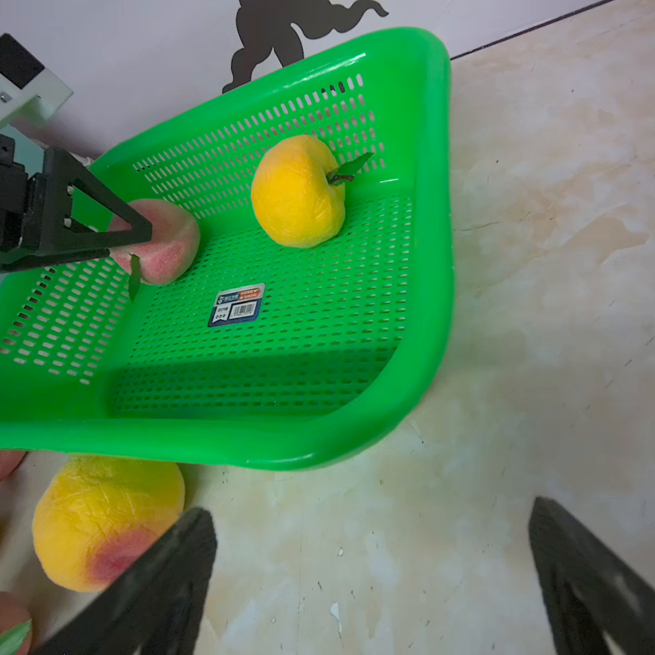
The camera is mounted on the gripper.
Question: Which direction, right or left, gets the small label over to the green basket at 83,371?
Answer: left

Question: If the gripper were moved 470 mm forward, would its fingertips stop short of the small label? (Y/N)
Answer: N

